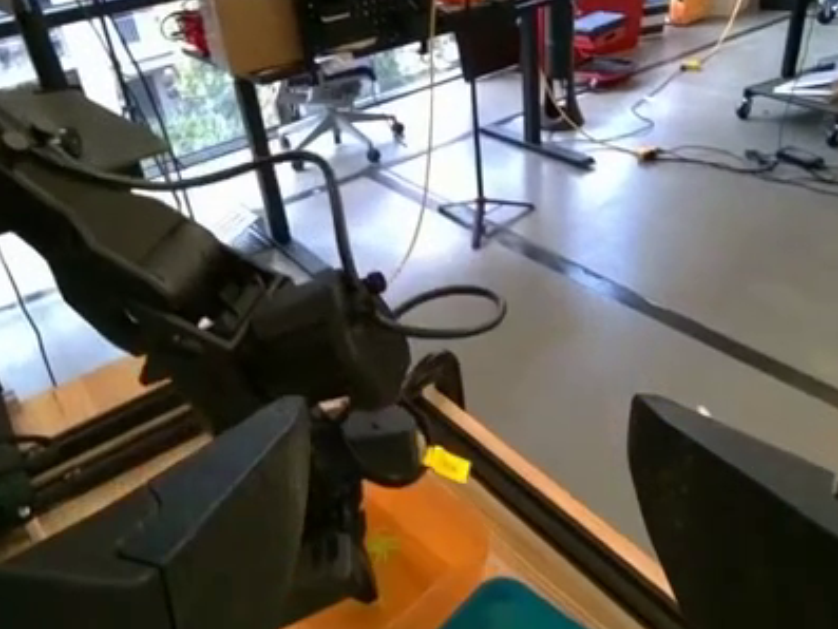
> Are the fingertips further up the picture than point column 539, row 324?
No.
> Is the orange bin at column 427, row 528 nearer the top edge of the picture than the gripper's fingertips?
No.
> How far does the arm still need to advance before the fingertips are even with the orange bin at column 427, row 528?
Looks like 33.2 centimetres.
